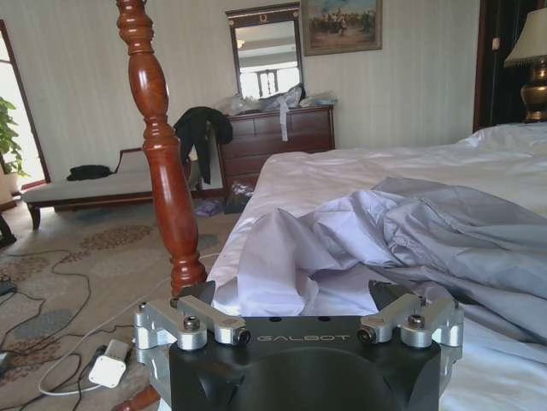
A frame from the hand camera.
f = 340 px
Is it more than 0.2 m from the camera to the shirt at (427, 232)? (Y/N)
Y
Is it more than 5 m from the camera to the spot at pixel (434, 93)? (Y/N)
N
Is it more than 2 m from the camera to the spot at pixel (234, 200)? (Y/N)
Y
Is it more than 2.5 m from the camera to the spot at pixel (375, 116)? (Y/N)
Y
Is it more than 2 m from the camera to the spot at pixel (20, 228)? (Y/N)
Y
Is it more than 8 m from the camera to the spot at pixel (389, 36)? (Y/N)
N
